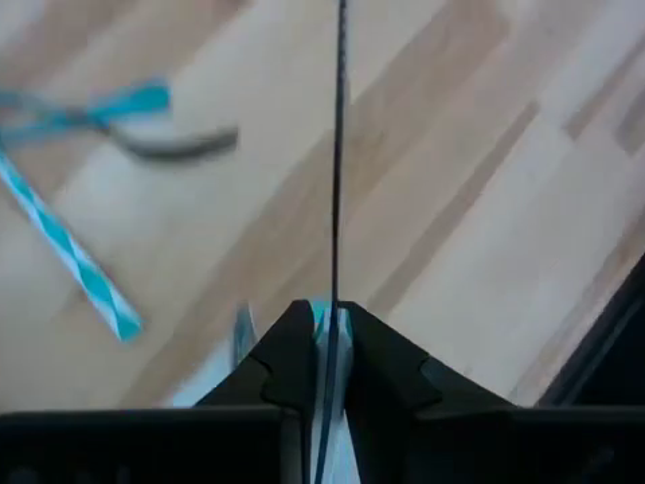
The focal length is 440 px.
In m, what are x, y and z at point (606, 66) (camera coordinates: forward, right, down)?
(0.332, 0.204, -0.127)

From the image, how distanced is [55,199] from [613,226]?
37.2 cm

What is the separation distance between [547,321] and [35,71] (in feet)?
1.177

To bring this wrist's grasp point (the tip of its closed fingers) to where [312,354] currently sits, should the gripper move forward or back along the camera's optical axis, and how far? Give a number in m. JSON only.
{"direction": "back", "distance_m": 0.032}

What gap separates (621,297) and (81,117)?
381mm

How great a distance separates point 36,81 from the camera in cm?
22.4

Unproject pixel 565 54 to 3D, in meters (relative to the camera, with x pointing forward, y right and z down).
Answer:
(0.322, 0.170, -0.132)

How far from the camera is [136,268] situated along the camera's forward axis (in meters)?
0.239

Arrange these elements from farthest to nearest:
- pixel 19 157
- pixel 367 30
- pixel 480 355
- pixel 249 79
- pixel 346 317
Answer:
1. pixel 480 355
2. pixel 367 30
3. pixel 249 79
4. pixel 19 157
5. pixel 346 317

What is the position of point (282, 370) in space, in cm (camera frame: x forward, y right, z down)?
(6.9, -0.6, 2.0)

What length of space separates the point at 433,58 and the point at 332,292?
0.167 meters

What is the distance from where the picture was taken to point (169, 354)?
0.799ft

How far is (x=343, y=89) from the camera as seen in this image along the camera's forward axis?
0.901 ft

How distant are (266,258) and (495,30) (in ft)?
0.721

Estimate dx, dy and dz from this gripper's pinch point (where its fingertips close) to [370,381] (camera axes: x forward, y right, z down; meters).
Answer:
(-0.037, 0.007, 0.003)

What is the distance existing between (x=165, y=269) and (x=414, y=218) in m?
0.158

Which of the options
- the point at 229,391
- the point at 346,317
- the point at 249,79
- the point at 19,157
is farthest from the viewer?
the point at 249,79

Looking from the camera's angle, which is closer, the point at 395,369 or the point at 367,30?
the point at 395,369

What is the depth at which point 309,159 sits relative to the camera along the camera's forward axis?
0.268m

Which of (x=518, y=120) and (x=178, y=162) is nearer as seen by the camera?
(x=178, y=162)

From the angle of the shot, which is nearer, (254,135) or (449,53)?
(254,135)

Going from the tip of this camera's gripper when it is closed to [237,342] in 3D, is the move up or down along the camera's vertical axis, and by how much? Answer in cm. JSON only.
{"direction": "down", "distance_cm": 3.9}

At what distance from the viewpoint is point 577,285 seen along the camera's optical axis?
323mm

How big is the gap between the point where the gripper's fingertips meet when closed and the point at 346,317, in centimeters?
1.5

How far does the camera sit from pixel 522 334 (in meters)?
0.310

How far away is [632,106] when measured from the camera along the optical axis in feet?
1.110

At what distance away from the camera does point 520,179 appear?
0.310 m
